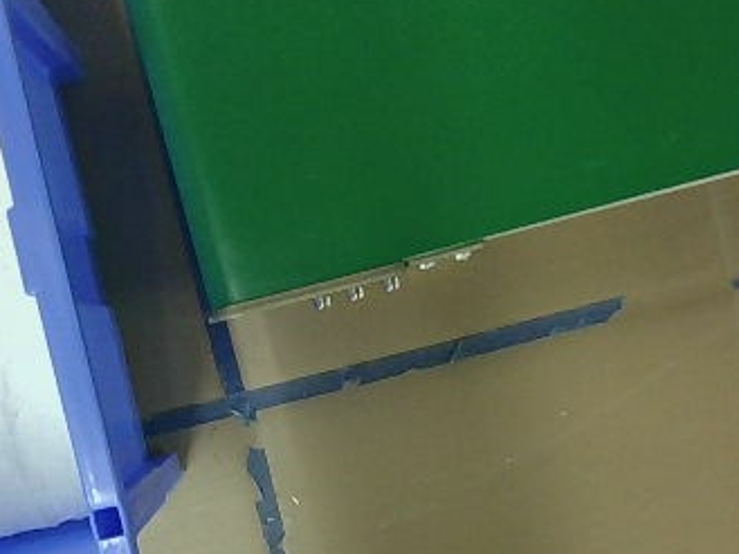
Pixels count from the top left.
Query: Tell me the distance from the viewpoint to the blue bin @ (x=61, y=274). (Unit: centimetres) No need to be exact.
Result: Roughly 35 centimeters.
Query: closer one? point (x=591, y=245) / the green belt @ (x=571, y=48)
Result: The green belt @ (x=571, y=48).
Query: Estimate the distance between the camera and point (x=511, y=519). (Unit: centimetres) No need to be exact.
Result: Roughly 49 centimeters.
Query: Estimate the distance that separates the blue bin @ (x=61, y=274) and the green belt @ (x=571, y=48). (Unit: centimetres) No need to be exact.
Result: Roughly 22 centimeters.
